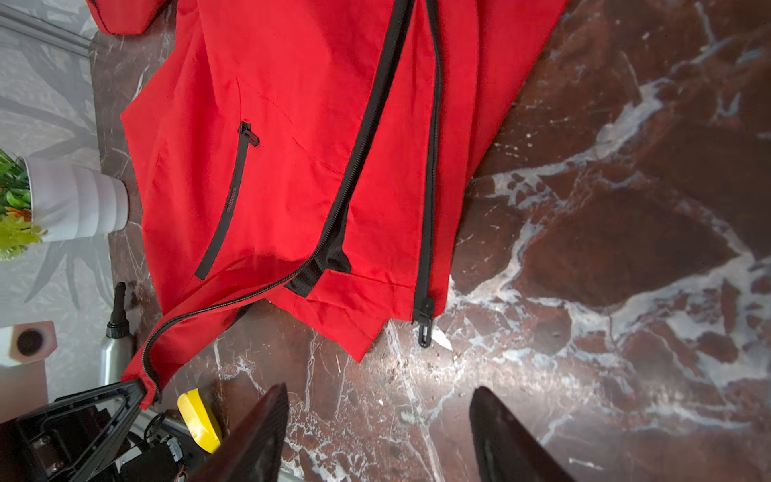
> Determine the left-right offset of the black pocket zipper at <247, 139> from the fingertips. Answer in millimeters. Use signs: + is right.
-125
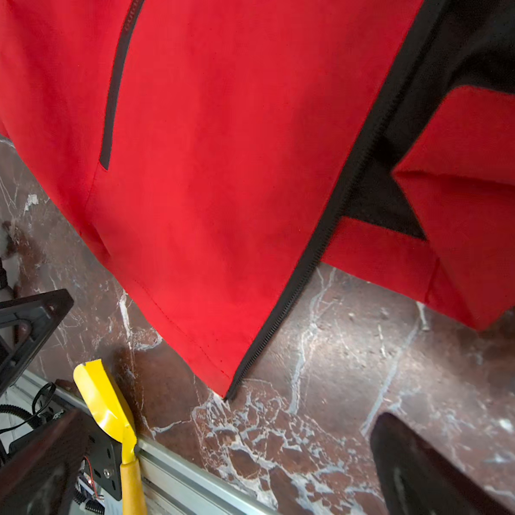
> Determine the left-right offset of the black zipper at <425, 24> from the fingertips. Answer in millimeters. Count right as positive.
71
